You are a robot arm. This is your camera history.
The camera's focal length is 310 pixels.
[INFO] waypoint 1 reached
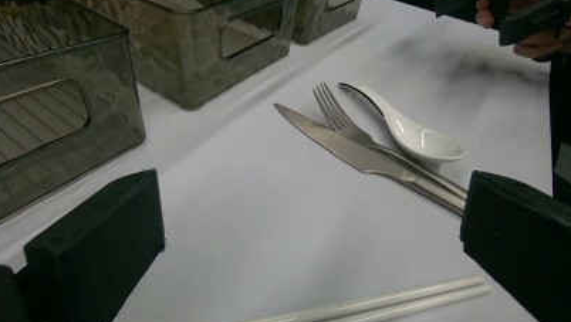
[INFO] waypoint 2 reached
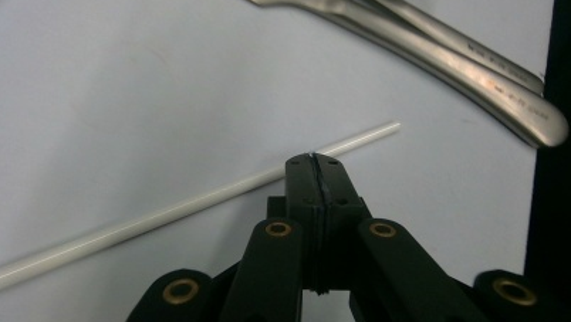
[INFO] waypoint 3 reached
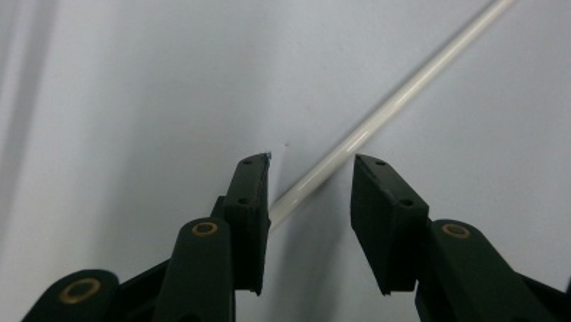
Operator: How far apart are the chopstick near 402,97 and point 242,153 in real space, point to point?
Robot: About 2.7 in, straight-line.
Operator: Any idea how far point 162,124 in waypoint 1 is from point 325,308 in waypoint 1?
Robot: I'd say 6.7 in.
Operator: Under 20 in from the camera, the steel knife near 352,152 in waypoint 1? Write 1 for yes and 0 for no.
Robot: 1
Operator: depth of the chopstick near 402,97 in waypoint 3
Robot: Around 4.8 in.
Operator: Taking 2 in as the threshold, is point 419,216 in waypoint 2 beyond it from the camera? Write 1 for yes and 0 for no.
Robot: 1
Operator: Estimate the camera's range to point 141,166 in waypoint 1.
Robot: The depth is 7.9 in.
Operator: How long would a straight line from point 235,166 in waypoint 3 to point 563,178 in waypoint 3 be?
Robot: 5.1 in or so.
